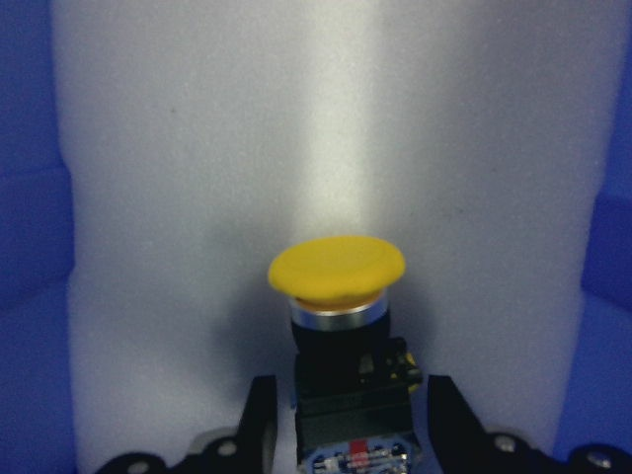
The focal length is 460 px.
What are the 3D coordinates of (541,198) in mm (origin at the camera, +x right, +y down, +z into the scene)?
(74, -13, 152)

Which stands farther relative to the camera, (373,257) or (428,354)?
(428,354)

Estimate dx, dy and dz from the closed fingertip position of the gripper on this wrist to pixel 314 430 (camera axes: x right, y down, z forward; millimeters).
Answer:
(-13, -3, -30)

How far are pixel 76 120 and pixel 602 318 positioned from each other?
0.582ft

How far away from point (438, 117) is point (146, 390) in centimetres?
13.4

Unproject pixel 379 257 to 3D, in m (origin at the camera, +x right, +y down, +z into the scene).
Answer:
(0.018, 0.006, 0.134)

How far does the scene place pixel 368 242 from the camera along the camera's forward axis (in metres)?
0.146

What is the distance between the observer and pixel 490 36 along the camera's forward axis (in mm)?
141

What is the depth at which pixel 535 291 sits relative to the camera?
0.521 feet

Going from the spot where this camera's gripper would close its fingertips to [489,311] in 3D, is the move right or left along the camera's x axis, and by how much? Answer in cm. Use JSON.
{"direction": "right", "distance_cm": 4.8}

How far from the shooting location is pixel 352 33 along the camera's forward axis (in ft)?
0.456

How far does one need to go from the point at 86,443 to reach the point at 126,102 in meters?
0.117

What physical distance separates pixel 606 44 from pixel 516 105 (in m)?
0.033

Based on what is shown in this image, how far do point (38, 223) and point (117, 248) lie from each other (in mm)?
26

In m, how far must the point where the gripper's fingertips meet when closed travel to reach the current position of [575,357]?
0.081

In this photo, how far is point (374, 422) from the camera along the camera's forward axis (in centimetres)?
13.1

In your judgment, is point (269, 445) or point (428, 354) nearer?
point (269, 445)

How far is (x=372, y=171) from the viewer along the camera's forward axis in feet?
0.485

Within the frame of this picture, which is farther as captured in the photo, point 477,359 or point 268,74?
point 477,359

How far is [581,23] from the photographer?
0.465 ft

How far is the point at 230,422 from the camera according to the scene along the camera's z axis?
16.2cm

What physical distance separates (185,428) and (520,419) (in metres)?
0.122

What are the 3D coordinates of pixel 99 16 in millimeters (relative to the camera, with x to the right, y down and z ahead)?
(-64, -64, 133)

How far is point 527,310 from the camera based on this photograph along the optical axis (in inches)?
6.30
